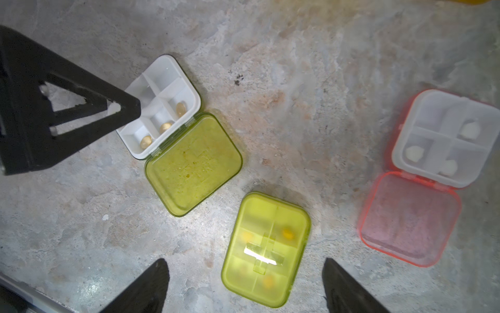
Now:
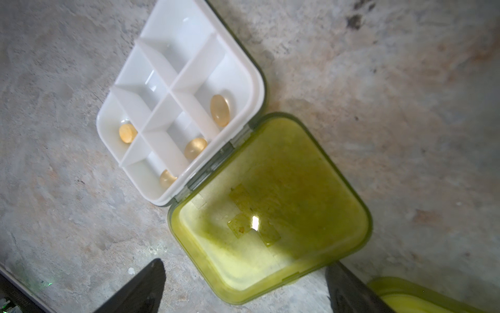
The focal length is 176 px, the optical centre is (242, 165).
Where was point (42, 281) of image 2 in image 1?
[1, 247]
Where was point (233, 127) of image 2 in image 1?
[186, 117]
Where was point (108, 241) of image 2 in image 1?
[90, 195]
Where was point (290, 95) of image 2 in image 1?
[213, 107]
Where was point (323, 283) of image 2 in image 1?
[228, 202]
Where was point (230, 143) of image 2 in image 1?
[184, 125]
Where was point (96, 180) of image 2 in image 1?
[91, 149]
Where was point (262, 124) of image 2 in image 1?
[200, 117]
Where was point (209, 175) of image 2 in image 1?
[172, 141]
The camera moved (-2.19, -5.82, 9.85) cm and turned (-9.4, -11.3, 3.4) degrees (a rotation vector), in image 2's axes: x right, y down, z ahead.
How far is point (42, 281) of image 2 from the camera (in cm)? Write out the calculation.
Same point in image 1: (1, 247)
Lens distortion: small, but non-square pixels can throw off triangulation
Estimated depth ~ 22.0 cm
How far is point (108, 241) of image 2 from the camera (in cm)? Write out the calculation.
Same point in image 1: (90, 195)
Lens distortion: small, but non-square pixels can throw off triangulation
Estimated depth ~ 15.8 cm
